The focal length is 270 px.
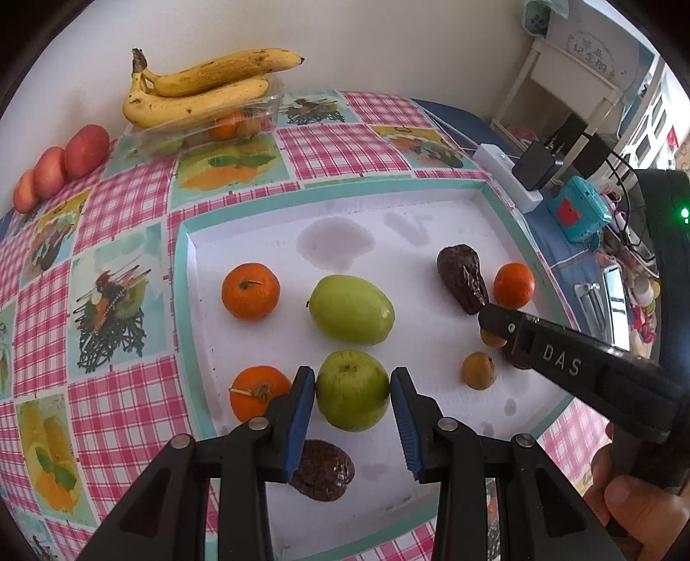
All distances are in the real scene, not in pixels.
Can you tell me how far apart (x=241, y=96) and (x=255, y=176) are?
0.10m

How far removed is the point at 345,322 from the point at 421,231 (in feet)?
0.41

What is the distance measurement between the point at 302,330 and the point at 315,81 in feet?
1.34

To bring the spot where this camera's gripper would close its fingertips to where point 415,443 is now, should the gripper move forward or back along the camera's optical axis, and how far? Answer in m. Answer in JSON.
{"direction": "back", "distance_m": 0.060}

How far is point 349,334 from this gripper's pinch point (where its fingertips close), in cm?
2.6

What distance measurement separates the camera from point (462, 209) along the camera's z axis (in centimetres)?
25.0

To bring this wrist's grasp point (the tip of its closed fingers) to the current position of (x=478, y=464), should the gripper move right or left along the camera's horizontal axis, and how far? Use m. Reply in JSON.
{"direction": "right", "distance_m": 0.035}

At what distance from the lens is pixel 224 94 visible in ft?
0.62

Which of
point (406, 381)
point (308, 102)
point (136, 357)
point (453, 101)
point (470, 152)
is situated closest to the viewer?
point (406, 381)

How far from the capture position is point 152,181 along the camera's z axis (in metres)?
0.20

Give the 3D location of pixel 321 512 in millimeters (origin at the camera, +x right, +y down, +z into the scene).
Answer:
(-18, 129, 125)

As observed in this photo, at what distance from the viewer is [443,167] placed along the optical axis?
0.27 metres

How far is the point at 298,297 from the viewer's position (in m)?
0.18

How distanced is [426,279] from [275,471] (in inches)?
7.01

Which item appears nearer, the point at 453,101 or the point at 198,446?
the point at 198,446

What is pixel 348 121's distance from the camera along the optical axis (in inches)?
11.88

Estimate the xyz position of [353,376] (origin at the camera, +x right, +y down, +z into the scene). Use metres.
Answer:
(0.002, 0.031, 0.111)

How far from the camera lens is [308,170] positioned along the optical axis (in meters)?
0.23

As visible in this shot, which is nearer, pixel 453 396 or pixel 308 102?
pixel 453 396

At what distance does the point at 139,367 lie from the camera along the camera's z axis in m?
0.14

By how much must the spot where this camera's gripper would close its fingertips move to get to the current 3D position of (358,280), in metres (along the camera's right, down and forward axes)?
(0.005, -0.048, 0.022)

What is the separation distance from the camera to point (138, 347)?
5.67 inches

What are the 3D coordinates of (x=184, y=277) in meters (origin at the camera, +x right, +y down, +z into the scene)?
(-0.109, -0.018, 0.149)

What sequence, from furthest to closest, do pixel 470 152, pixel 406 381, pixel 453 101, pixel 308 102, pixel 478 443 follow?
pixel 453 101 → pixel 470 152 → pixel 308 102 → pixel 406 381 → pixel 478 443

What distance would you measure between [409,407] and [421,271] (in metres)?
0.14

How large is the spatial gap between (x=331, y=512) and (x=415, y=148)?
1.217 feet

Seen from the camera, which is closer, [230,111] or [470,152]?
[230,111]
